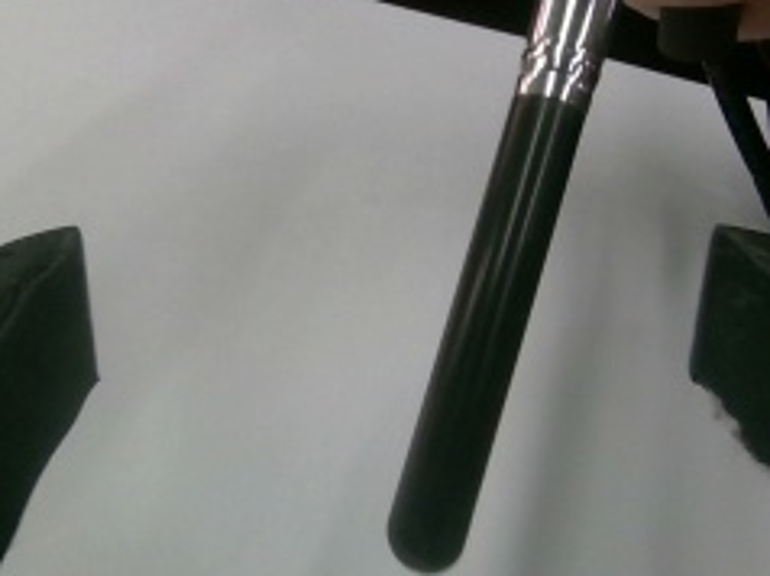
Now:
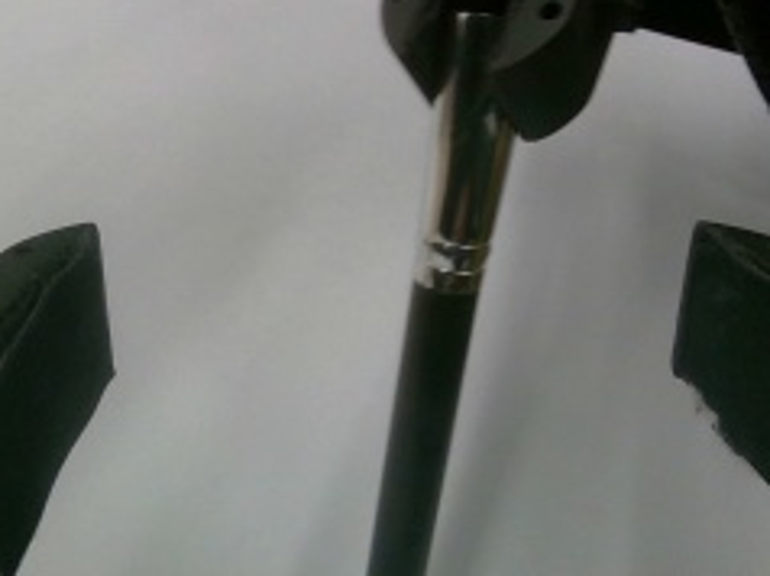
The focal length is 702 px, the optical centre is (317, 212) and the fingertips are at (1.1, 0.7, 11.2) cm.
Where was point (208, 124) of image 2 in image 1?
[208, 149]
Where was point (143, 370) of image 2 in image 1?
[132, 377]
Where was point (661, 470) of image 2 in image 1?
[667, 472]
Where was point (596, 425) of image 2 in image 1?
[604, 429]
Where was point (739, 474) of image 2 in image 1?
[758, 480]
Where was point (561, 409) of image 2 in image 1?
[568, 414]
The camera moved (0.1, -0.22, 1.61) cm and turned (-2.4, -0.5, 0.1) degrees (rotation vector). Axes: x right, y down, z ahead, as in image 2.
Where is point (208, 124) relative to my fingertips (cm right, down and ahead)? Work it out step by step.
In image 1: (208, 149)
Lens distortion: small
Corrected for the turn = (208, 149) rotated by (2.4, 0.5, -0.1) degrees = (214, 120)
Parallax in x = 214 - 208 = 6 px, too small to triangulate
Depth ≈ 33.0 cm
Right of the camera = (x - centre x) * depth / focal length = (208 - 317) * 33.0 / 702 = -5.1 cm
Down from the camera = (y - centre y) * depth / focal length = (124 - 212) * 33.0 / 702 = -4.1 cm
Offset = (right, down, depth) - fingertips = (-5.1, -4.1, 33.0) - (1.1, 0.7, 11.2) = (-6.2, -4.8, 21.8) cm
Would closing now pinch that exact spot? no
